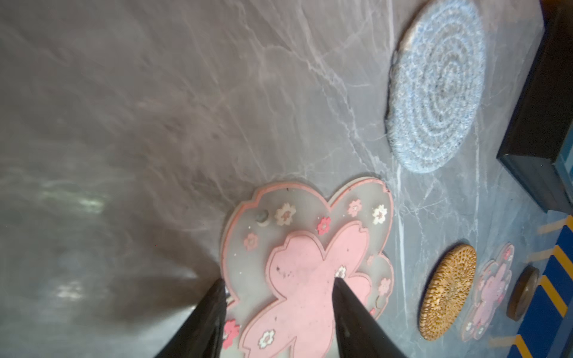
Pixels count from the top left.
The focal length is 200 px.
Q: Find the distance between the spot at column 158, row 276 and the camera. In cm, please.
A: I'd estimate 8.2 cm.
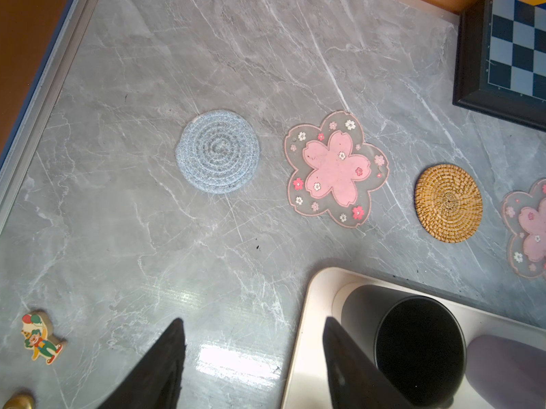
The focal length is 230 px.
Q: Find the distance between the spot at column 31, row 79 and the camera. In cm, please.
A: I'd estimate 26.3 cm.
